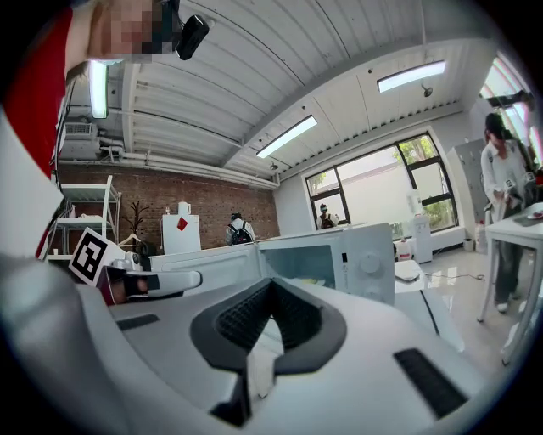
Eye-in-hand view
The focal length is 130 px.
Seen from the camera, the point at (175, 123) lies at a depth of one hundred twenty-two centimetres.
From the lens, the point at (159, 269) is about twenty-three centimetres away.
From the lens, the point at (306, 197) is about three hundred eleven centimetres away.
